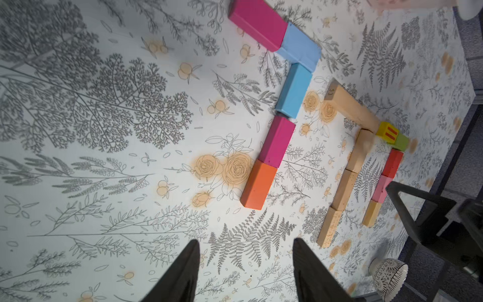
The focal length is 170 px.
camera-to-blue block at <292, 95> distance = 215 millimeters.
the orange block at <262, 174> lateral position vs fingertips = 24 millimeters to the right.
the blue block at <292, 95> up/down from approach axis (gripper frame) = 49 millimeters up.
the pink block at <282, 127> horizontal side vs hand = Right.
distance from camera to the pink block at <282, 127> = 217 millimeters.
measured depth of the tan block at <332, 217> = 322 millimeters.
left/right shift for the tan block at <332, 217> = 169 millimeters to the right.
